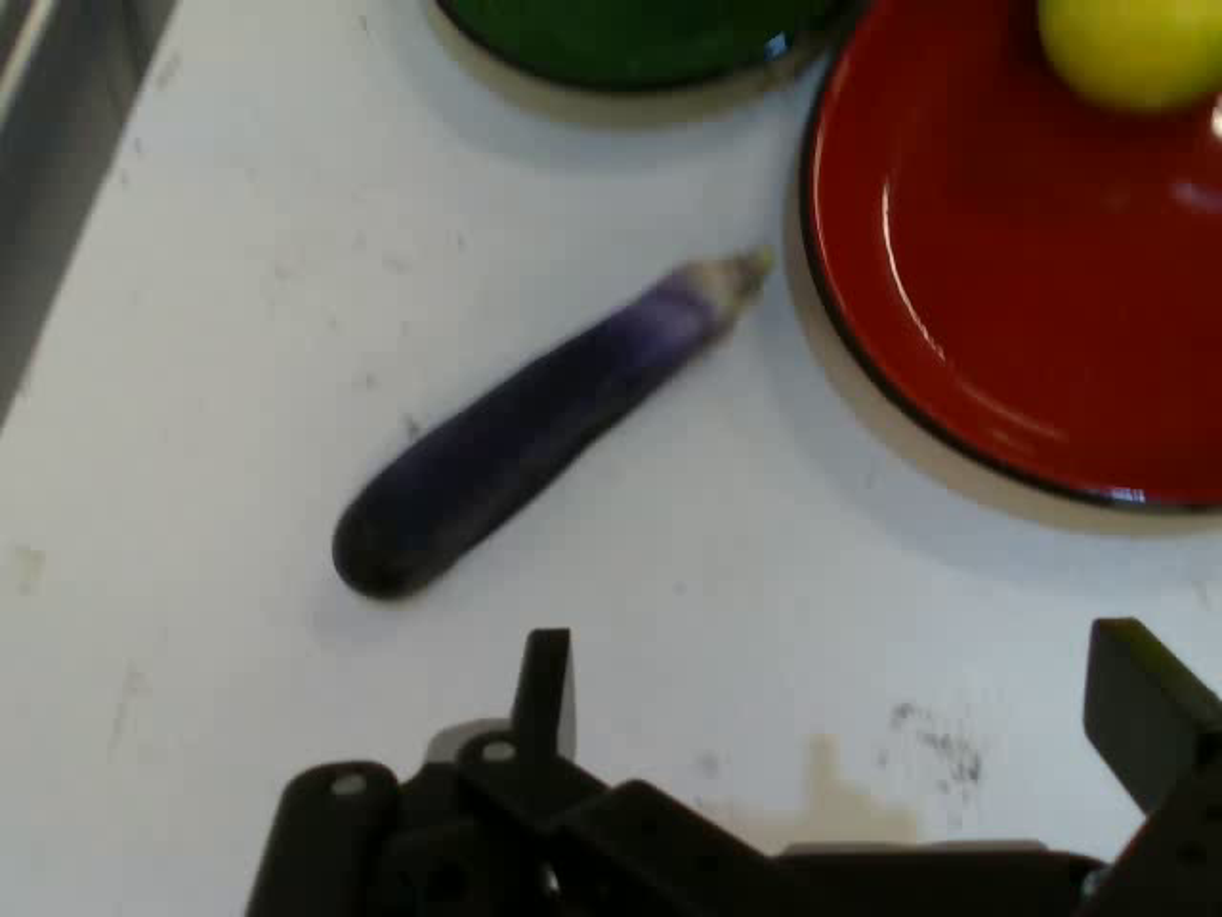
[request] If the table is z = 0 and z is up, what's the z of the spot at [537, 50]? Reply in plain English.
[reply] It's 1.9 centimeters up.
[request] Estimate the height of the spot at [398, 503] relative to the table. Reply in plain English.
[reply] Its height is 3.8 centimeters.
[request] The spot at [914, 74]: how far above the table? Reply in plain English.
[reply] Its height is 1.8 centimeters.
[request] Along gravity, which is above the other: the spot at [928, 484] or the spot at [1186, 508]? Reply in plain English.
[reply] The spot at [1186, 508] is higher.
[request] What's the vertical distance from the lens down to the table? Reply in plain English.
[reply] The camera is at 43.6 centimeters.
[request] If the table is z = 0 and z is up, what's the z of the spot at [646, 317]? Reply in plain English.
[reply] Its height is 3.1 centimeters.
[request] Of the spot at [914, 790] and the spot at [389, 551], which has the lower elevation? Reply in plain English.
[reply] It's the spot at [914, 790].
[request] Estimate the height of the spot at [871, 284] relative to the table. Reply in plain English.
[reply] It's 2.0 centimeters up.
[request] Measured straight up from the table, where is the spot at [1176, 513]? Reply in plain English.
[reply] It's 1.9 centimeters up.
